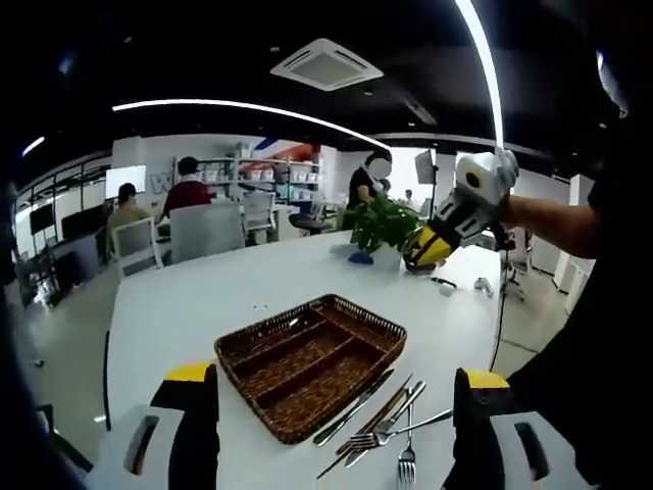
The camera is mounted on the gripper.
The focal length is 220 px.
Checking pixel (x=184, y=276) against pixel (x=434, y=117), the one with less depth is pixel (x=184, y=276).
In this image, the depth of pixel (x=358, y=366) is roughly forty centimetres.
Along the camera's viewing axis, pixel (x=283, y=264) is ninety-two centimetres out.
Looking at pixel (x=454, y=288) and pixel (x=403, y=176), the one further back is pixel (x=403, y=176).
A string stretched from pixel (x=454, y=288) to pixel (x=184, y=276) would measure one hundred twelve centimetres.
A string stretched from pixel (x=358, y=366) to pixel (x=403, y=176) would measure five hundred eighty-six centimetres.
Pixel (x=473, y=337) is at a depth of forty-nine centimetres.
